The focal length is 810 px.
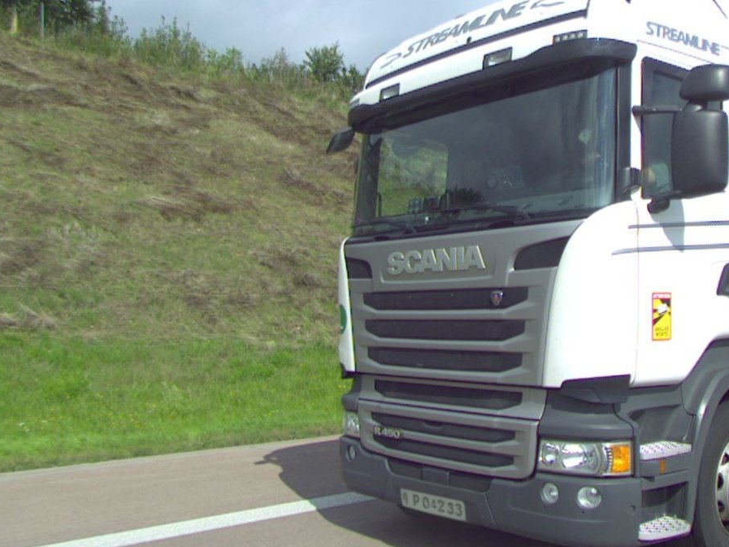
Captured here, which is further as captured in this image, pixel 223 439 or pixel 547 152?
pixel 223 439

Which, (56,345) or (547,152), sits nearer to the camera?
(547,152)

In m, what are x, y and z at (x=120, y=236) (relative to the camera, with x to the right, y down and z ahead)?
(-4.97, -0.72, 16.55)

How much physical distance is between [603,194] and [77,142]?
678 inches

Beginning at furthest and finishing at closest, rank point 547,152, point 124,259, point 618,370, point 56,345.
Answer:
point 124,259, point 56,345, point 547,152, point 618,370

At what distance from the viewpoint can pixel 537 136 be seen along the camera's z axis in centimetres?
691

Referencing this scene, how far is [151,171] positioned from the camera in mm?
19623

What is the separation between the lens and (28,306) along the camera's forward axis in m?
13.4

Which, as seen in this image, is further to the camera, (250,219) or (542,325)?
(250,219)

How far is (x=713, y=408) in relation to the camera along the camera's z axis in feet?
15.1

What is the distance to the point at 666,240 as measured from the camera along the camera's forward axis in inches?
171

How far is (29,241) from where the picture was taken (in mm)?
14911

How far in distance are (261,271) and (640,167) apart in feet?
45.0

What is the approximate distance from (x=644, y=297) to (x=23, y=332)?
10.9 meters

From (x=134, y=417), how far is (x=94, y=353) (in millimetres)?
2044

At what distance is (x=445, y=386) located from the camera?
537 cm

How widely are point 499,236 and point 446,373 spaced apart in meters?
0.99

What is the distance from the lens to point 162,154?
20.8 metres

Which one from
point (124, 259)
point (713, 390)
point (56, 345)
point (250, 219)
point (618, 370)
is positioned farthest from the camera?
point (250, 219)

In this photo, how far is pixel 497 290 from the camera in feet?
16.4

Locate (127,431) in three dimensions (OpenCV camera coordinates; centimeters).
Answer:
(-281, 180, 952)

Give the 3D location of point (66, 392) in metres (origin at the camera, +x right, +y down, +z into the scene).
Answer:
(-4.35, 1.68, 11.77)

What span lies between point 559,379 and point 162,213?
14594 mm
